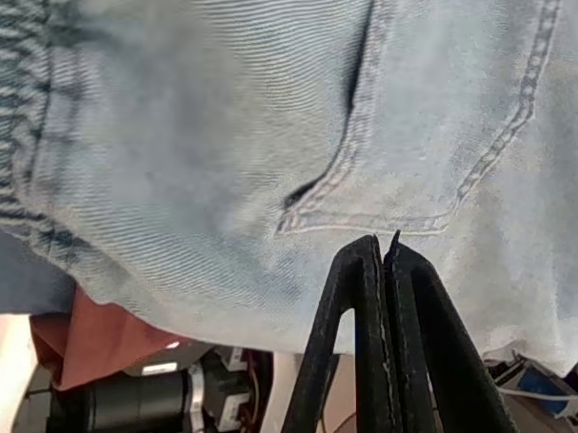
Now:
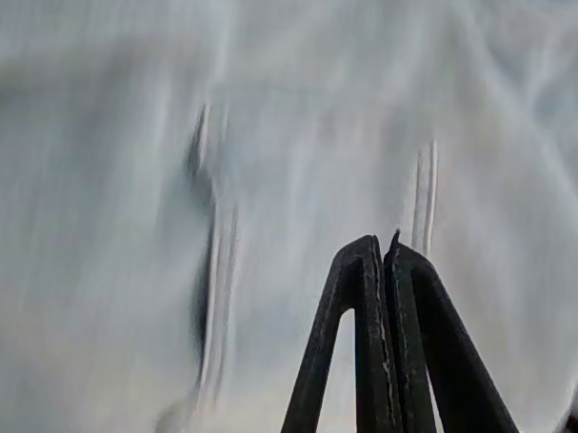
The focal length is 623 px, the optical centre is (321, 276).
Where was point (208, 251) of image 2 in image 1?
[370, 13]
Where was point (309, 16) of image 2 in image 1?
out of view
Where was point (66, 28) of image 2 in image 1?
out of view
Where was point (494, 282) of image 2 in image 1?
out of view
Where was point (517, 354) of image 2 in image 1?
out of view
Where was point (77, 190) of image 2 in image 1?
out of view
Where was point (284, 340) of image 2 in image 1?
[408, 141]
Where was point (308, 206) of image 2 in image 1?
[448, 10]
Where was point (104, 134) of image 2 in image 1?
out of view
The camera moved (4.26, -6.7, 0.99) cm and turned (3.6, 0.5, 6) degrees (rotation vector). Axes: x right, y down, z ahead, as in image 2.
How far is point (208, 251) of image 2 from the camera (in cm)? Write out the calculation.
Same point in image 1: (370, 13)
Lens distortion: small
Without the rotation = (370, 13) rotated by (-3.6, -0.5, -6) degrees = (338, 55)
Parallax in y = 55 - 251 = -196 px
Pixels from centre = 55 - 276 = -221 px
Depth = (focal length * move down - pixels from centre * move ahead) / parallax = (623 * (-6.7) - (-221) * 0.99) / (-196) = (-4174.1 - (-218.79)) / (-196) = -3955.31 / (-196) = 20.2 cm
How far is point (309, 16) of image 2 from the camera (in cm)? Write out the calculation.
Same point in image 1: out of view, so can't triangulate
Depth: about 21.4 cm
